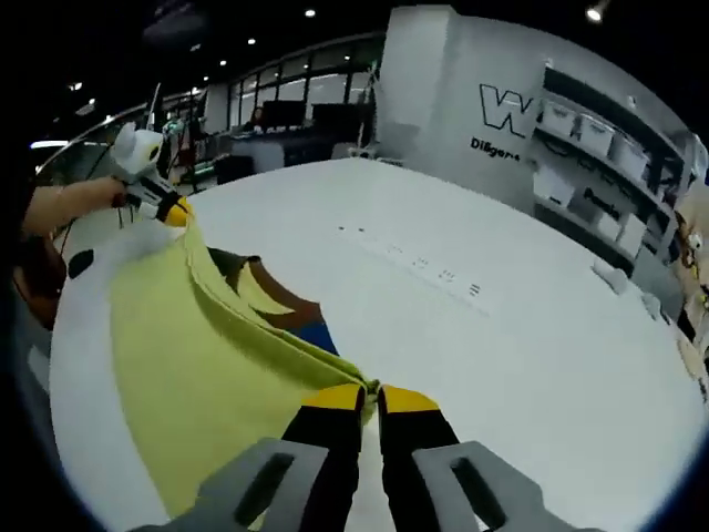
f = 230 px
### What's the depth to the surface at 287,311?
About 22 cm

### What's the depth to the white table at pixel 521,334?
About 23 cm

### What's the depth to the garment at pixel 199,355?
About 16 cm

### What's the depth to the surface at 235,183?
About 57 cm

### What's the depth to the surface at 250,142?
About 191 cm

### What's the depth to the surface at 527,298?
About 29 cm

